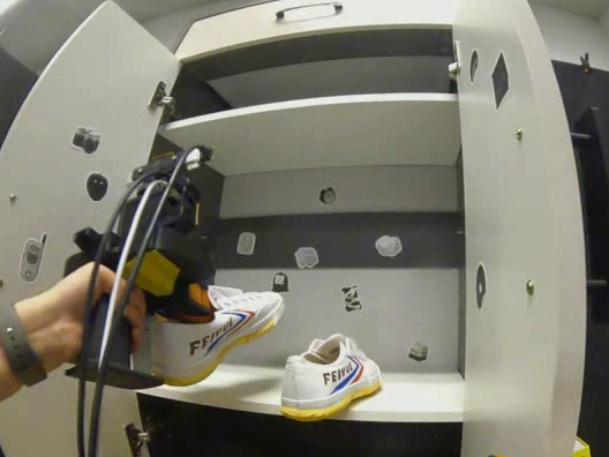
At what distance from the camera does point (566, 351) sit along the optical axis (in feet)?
0.38

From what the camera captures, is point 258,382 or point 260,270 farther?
point 260,270

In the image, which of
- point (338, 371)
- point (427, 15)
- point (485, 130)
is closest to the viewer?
point (485, 130)

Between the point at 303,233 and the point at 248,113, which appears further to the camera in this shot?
the point at 303,233

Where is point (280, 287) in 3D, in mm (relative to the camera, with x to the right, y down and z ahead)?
(-49, 131, 722)

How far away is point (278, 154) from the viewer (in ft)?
2.28

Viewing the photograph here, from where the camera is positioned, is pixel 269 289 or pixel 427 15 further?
pixel 269 289

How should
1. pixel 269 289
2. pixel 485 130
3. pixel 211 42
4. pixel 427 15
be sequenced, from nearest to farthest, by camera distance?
pixel 485 130, pixel 427 15, pixel 211 42, pixel 269 289

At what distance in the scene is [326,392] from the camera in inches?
13.98

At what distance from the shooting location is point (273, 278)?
0.73m

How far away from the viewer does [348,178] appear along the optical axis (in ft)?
2.45

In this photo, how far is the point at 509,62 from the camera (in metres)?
0.19

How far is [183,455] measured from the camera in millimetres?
538

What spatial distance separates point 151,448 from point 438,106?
2.442ft

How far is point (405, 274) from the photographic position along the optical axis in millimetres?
661

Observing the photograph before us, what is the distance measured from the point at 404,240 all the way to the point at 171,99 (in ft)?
1.72

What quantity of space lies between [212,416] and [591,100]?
1.36 metres

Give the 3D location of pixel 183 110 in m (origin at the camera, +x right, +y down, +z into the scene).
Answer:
(-0.236, -0.255, 0.638)

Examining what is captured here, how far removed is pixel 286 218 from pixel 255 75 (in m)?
0.34

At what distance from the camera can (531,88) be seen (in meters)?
0.16

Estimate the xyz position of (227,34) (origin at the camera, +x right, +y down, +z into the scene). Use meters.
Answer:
(-0.165, -0.407, 0.583)

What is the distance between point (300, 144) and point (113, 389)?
1.771 ft

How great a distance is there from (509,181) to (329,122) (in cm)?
39.9
